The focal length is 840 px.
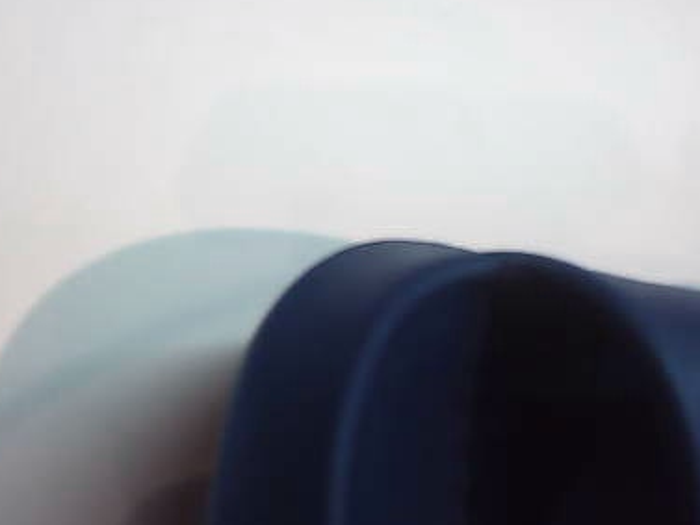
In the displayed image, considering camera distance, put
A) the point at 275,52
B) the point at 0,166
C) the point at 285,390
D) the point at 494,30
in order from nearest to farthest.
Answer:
the point at 285,390 → the point at 0,166 → the point at 275,52 → the point at 494,30

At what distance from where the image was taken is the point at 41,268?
0.412ft

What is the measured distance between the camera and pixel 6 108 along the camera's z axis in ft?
0.415

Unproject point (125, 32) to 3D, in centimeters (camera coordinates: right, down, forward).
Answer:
(-3.5, -3.6, 13.7)

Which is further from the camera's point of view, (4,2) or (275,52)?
(275,52)

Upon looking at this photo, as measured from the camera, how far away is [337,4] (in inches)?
6.18

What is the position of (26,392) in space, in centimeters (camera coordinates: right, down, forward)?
(-4.6, 1.9, 12.2)

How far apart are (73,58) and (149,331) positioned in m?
0.043

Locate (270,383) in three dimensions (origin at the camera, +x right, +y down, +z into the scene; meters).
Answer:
(-0.009, 0.014, 0.097)

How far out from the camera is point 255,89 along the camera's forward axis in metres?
0.147

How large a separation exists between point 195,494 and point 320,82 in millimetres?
74

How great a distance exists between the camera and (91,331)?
12.8 cm

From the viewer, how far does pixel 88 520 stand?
12.4cm

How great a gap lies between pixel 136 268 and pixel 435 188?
0.060m

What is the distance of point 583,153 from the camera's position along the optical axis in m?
0.182

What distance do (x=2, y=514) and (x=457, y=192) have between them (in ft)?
0.318

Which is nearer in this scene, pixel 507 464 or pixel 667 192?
pixel 507 464

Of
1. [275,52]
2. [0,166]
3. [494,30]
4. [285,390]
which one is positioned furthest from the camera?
[494,30]

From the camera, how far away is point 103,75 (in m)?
0.134

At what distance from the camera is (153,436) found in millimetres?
130

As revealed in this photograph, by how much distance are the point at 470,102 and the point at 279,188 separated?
0.047 m

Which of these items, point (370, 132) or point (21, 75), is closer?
point (21, 75)

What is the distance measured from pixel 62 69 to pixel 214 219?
0.105 feet
